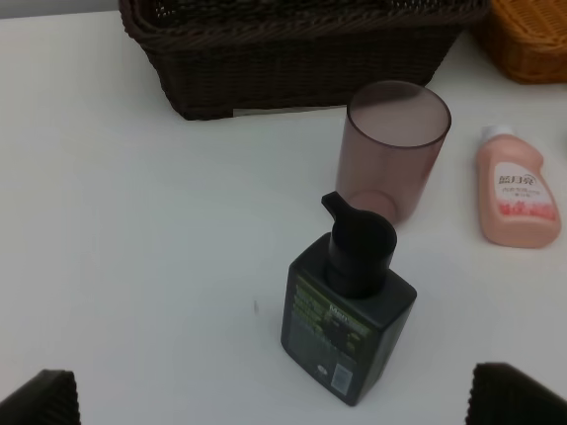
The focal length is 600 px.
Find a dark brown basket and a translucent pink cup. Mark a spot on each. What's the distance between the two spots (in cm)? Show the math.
Dark brown basket: at (300, 59), depth ≈ 51.4 cm
Translucent pink cup: at (394, 148), depth ≈ 40.7 cm
Difference in the image plane ≈ 10.6 cm
Depth difference = 51.4 - 40.7 = 10.7 cm
Straight-line distance = √(difference in the image plane² + depth difference²) = √(10.6² + 10.7²) = 15.1 cm
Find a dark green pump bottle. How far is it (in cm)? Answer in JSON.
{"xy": [348, 308], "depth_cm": 31.7}
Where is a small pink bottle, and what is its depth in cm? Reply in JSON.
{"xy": [518, 190], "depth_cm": 47.0}
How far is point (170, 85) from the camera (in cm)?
52.7
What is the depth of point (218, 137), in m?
0.559
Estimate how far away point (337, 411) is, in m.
0.397
